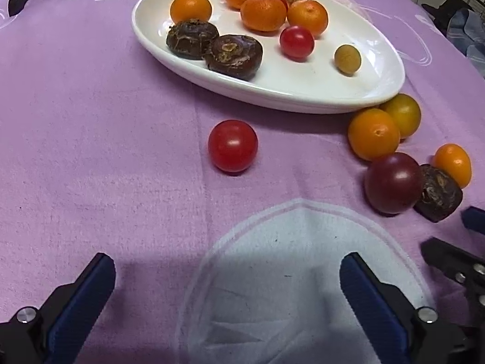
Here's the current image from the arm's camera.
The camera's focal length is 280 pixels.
(1) Viewed in portrait after an anticlockwise quarter-turn, does the dark purple tomato at (394, 180) lie toward the top or bottom?
Solution: top
(2) Pushing the dark purple tomato at (394, 180) in a straight line until it touches the small red tomato at (231, 141): which way does the dark purple tomato at (394, 180) travel in the camera's view, left or right?
Solution: left
